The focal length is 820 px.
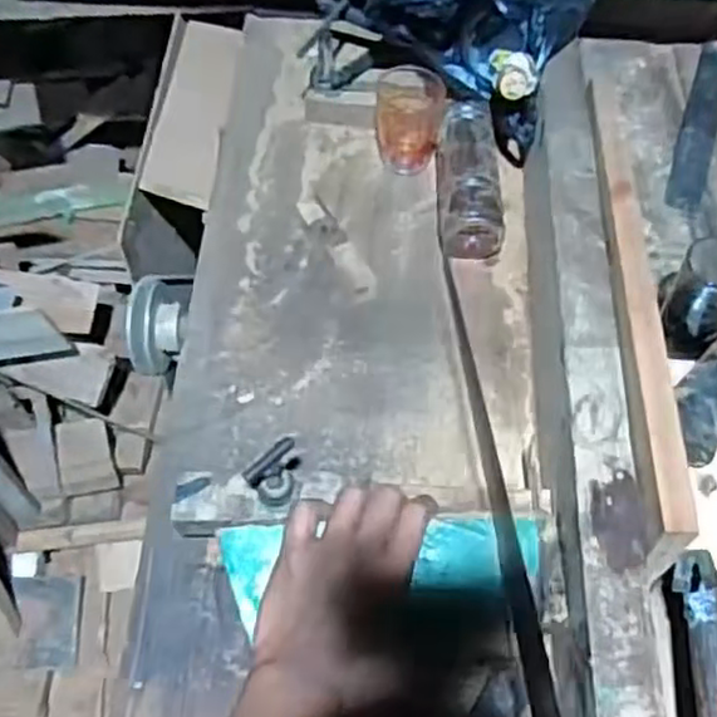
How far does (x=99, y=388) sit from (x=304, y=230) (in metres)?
0.626

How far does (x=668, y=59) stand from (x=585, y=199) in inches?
15.87

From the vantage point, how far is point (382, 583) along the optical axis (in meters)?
0.517

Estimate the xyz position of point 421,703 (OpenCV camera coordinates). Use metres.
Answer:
(0.040, 0.215, 0.501)

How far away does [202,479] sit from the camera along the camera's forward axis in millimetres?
607

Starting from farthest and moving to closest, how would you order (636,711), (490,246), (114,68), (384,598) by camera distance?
(114,68) > (490,246) > (384,598) > (636,711)

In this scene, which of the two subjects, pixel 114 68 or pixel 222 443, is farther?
pixel 114 68

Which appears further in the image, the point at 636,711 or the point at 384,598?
the point at 384,598

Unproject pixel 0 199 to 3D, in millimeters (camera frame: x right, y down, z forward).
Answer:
(-583, -260, 1423)

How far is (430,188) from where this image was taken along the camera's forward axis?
844 millimetres

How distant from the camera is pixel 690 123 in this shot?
90.3 cm

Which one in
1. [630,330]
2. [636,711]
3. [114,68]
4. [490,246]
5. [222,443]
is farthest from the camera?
[114,68]

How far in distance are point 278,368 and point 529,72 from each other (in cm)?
35.5

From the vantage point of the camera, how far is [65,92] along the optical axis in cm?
146.8

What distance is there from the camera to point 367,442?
2.246ft

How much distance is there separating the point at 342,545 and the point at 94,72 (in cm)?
120.2

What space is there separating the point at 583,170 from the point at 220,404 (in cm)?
37.4

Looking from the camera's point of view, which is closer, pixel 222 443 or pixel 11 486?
pixel 222 443

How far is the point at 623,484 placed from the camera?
0.549 metres

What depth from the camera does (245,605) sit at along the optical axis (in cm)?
54.8

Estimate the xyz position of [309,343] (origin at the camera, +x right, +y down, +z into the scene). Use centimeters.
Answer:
(-4.2, -1.3, 74.0)

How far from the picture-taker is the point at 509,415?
0.697m

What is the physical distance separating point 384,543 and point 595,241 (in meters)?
0.315
